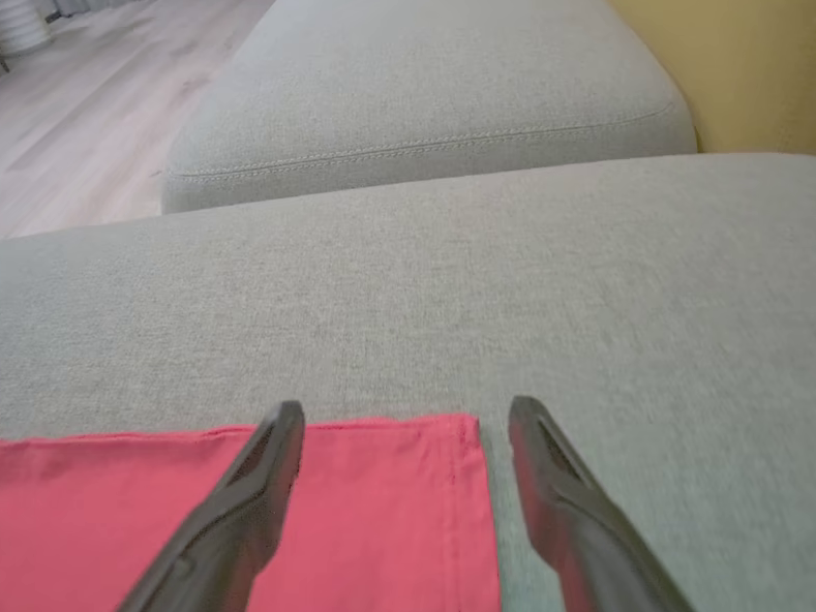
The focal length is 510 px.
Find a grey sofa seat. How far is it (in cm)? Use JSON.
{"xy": [419, 70], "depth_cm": 52.2}
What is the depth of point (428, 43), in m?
0.56
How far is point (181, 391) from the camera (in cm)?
23.1
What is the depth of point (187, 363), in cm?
24.3
